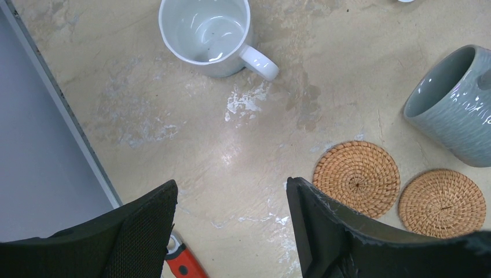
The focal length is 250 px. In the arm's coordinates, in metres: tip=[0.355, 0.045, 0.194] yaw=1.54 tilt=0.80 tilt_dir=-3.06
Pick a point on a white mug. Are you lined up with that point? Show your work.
White mug: at (206, 32)
Going straight down, the gripper lands at: (257, 155)
Gap right in the picture ≈ -0.065 m
Gap up in the picture ≈ 0.157 m
Picture right, in the arm's axes = (cos(yaw), sin(yaw)) = (cos(1.54), sin(1.54)) = (0.031, 1.000)
Picture up, in the arm's axes = (-sin(yaw), cos(yaw)) = (-1.000, 0.031)
Move = gap right * picture right + gap up * picture up = -0.065 * (0.031, 1.000) + 0.157 * (-1.000, 0.031) = (-0.159, -0.060) m
New position = tip + move = (0.355, 0.045) + (-0.159, -0.060) = (0.196, -0.015) m
Length of the move = sqrt((-0.159)^2 + (-0.060)^2) = 0.170 m
Lined up (within 0.02 m)? 0.170 >= 0.02, so no
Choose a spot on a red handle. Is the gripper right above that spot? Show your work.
Red handle: at (181, 263)
Going straight down, the gripper lands at: (257, 155)
Gap right in the picture ≈ -0.101 m
Gap up in the picture ≈ -0.145 m
Picture right, in the arm's axes = (cos(yaw), sin(yaw)) = (cos(1.54), sin(1.54)) = (0.031, 1.000)
Picture up, in the arm's axes = (-sin(yaw), cos(yaw)) = (-1.000, 0.031)
Move = gap right * picture right + gap up * picture up = -0.101 * (0.031, 1.000) + (-0.145) * (-1.000, 0.031) = (0.142, -0.105) m
New position = tip + move = (0.355, 0.045) + (0.142, -0.105) = (0.497, -0.060) m
Length of the move = sqrt(0.142^2 + (-0.105)^2) = 0.177 m
Lined up (within 0.02 m)? 0.177 >= 0.02, so no
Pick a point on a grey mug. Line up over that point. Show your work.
Grey mug: at (447, 108)
Going straight down, the gripper lands at: (257, 155)
Gap right in the picture ≈ 0.183 m
Gap up in the picture ≈ 0.053 m
Picture right, in the arm's axes = (cos(yaw), sin(yaw)) = (cos(1.54), sin(1.54)) = (0.031, 1.000)
Picture up, in the arm's axes = (-sin(yaw), cos(yaw)) = (-1.000, 0.031)
Move = gap right * picture right + gap up * picture up = 0.183 * (0.031, 1.000) + 0.053 * (-1.000, 0.031) = (-0.047, 0.185) m
New position = tip + move = (0.355, 0.045) + (-0.047, 0.185) = (0.308, 0.230) m
Length of the move = sqrt((-0.047)^2 + 0.185^2) = 0.191 m
Already lined up (within 0.02 m)? 0.191 >= 0.02, so no
